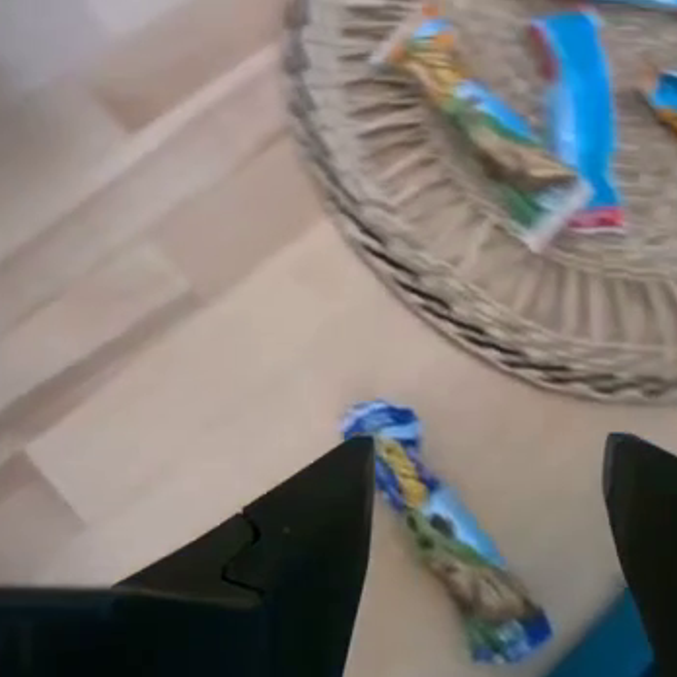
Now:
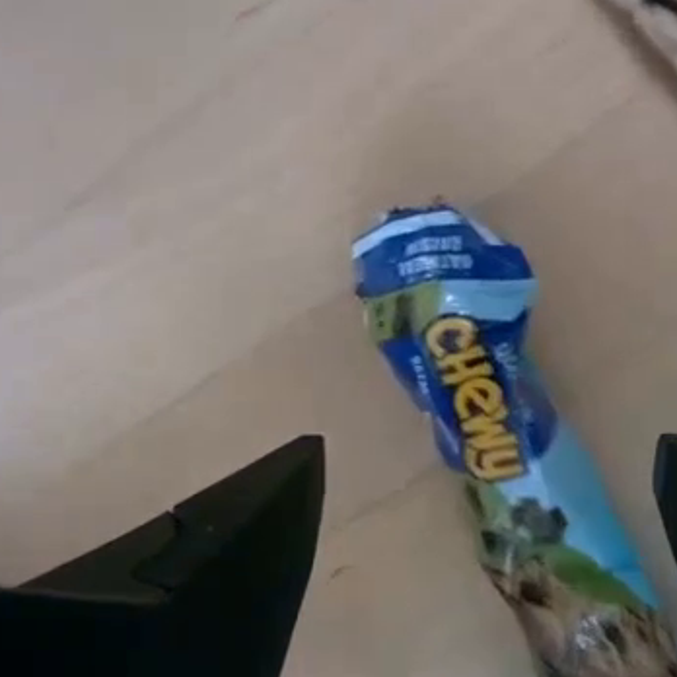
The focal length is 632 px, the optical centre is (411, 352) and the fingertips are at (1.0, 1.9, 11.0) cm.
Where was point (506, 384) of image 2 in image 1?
[416, 463]
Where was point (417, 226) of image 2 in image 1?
[369, 410]
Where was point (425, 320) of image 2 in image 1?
[378, 443]
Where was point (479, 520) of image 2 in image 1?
[414, 533]
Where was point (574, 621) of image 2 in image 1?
[472, 579]
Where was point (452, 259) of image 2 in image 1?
[385, 420]
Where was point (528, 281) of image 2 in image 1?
[417, 422]
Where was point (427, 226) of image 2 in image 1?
[373, 410]
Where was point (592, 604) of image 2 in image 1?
[479, 570]
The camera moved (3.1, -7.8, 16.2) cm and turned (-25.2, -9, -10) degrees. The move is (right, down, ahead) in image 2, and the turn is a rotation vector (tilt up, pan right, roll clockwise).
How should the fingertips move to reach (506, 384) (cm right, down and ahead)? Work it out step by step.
Match in image 1: (416, 463)
Lens distortion: small
Without the rotation = (416, 463) rotated by (25.2, 9, 10) degrees = (524, 189)
Shift in y = 189 - 384 = -195 px
Pixels from centre = 189 - 352 = -163 px
Depth = (focal length * move down - pixels from centre * move ahead) / shift = (632 * (-7.8) - (-163) * 16.2) / (-195) = (-4929.6 - (-2640.6)) / (-195) = -2289 / (-195) = 11.7 cm
Right of the camera = (x - centre x) * depth / focal length = (506 - 411) * 11.7 / 632 = 1.8 cm
Down from the camera = (y - centre y) * depth / focal length = (384 - 352) * 11.7 / 632 = 0.6 cm
Offset = (right, down, depth) - fingertips = (1.8, 0.6, 11.7) - (1.0, 1.9, 11.0) = (0.8, -1.3, 0.7) cm
Is that point where the fingertips would close? maybe
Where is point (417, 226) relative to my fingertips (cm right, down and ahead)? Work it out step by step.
Match in image 1: (369, 410)
Lens distortion: small
Without the rotation = (369, 410) rotated by (25.2, 9, 10) degrees = (486, 124)
Shift in y = 124 - 226 = -102 px
Pixels from centre = 124 - 352 = -228 px
Depth = (focal length * move down - pixels from centre * move ahead) / shift = (632 * (-7.8) - (-228) * 16.2) / (-102) = (-4929.6 - (-3693.6)) / (-102) = -1236 / (-102) = 12.1 cm
Right of the camera = (x - centre x) * depth / focal length = (417 - 411) * 12.1 / 632 = 0.1 cm
Down from the camera = (y - centre y) * depth / focal length = (226 - 352) * 12.1 / 632 = -2.4 cm
Offset = (right, down, depth) - fingertips = (0.1, -2.4, 12.1) - (1.0, 1.9, 11.0) = (-0.9, -4.3, 1.1) cm
Is that point where the fingertips would close? no
